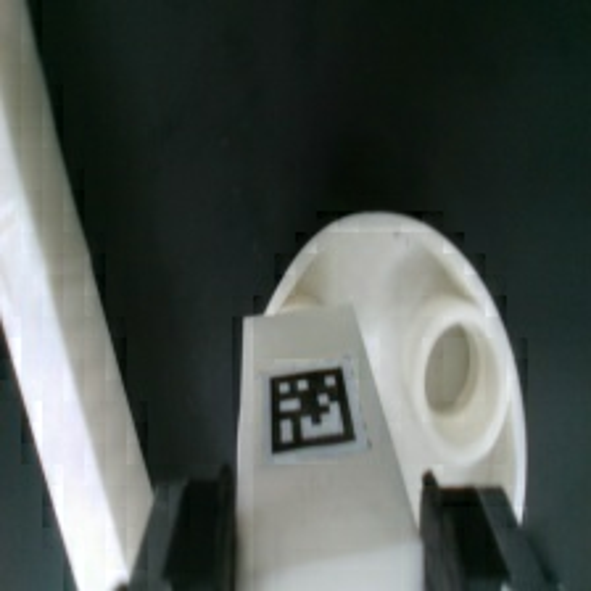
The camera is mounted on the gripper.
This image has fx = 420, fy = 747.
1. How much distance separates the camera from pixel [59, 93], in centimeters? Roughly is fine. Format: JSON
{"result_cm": 18}
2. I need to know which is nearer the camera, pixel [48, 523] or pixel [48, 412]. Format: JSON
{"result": "pixel [48, 412]"}
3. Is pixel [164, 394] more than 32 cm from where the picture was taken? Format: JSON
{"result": false}
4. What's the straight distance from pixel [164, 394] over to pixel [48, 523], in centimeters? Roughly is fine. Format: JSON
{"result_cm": 7}
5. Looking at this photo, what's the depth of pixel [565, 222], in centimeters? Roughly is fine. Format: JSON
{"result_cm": 17}
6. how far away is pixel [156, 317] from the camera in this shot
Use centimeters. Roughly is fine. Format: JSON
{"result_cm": 18}
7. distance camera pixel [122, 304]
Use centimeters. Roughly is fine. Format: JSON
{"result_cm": 18}
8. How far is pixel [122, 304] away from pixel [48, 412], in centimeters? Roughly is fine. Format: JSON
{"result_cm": 4}
